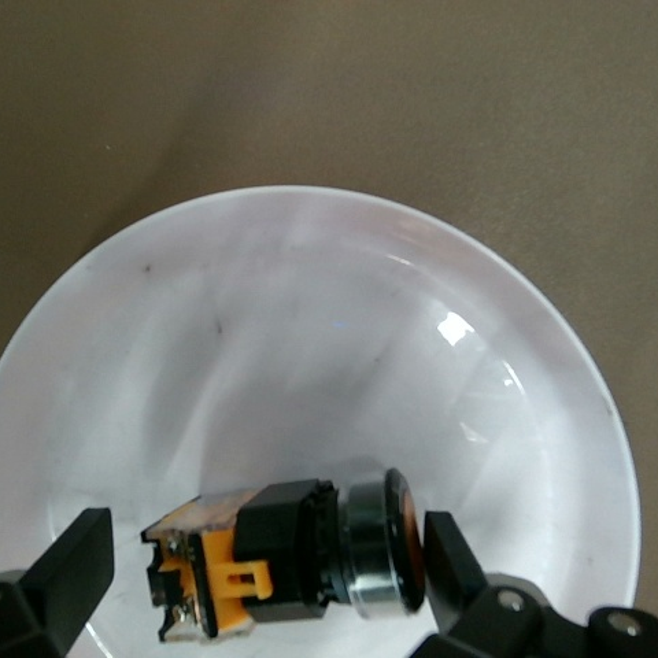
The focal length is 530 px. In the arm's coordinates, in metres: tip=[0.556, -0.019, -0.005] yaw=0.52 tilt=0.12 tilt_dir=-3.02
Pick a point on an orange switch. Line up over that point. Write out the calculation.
Orange switch: pixel (294, 554)
Going straight down, the gripper lands at: (274, 524)
Gap right in the image ≈ 0.011 m
Gap up in the image ≈ 0.007 m (measured parallel to the ground, though from here the point appears below the landing spot)
Image right, in the arm's axes = (cos(yaw), sin(yaw)) = (cos(0.52), sin(0.52)) = (0.868, 0.497)
Image up, in the arm's axes = (-sin(yaw), cos(yaw)) = (-0.497, 0.868)
Move = gap right × image right + gap up × image up = 0.011 × (0.868, 0.497) + 0.007 × (-0.497, 0.868) = (0.006, 0.012) m
Goal = tip + move = (0.556, -0.019) + (0.006, 0.012) = (0.562, -0.007) m
Length of the move = √(0.006² + 0.012²) = 0.013 m
Already lined up (within 0.02 m)? 0.013 < 0.02, so yes
